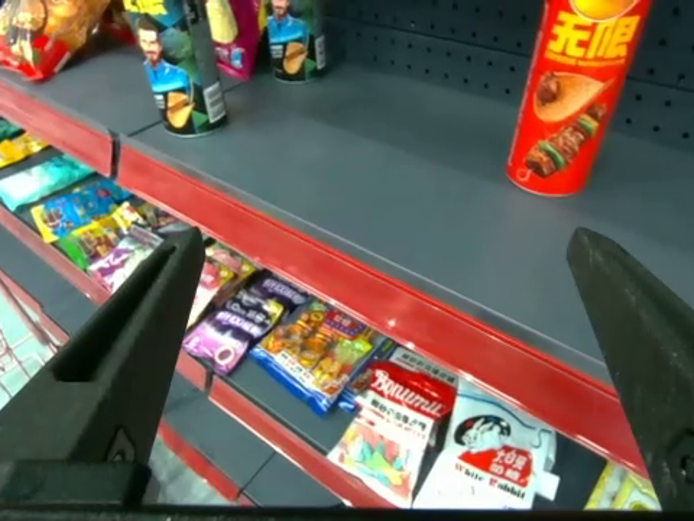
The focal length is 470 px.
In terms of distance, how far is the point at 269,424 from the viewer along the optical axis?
0.706 metres

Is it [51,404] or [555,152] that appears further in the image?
[555,152]

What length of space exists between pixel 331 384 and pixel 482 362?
0.436m

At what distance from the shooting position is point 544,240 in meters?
0.351

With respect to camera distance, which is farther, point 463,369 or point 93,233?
point 93,233

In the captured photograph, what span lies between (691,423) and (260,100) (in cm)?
51.8

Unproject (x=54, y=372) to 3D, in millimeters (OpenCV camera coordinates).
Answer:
(-49, 19, 81)

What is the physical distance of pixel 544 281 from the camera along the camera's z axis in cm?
31.9

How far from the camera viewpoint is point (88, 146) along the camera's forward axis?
505 mm

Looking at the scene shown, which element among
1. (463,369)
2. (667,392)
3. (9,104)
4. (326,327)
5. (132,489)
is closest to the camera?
(132,489)

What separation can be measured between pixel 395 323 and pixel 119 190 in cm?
99.1

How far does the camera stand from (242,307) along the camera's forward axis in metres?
0.847

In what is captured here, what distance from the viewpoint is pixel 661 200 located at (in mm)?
389

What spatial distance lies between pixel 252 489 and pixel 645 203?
0.949 metres

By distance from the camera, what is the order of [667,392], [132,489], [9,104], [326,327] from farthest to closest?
[326,327] → [9,104] → [667,392] → [132,489]

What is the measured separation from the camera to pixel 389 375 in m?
0.705

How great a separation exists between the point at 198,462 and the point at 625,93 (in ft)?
3.465

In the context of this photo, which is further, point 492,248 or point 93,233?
point 93,233

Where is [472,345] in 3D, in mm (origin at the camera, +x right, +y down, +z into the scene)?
(79, 54, 303)

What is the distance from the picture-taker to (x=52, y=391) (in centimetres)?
7.8

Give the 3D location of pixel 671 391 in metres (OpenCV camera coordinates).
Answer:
(0.059, 0.024, 0.087)

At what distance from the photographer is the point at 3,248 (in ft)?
5.035

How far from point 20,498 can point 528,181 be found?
0.392m
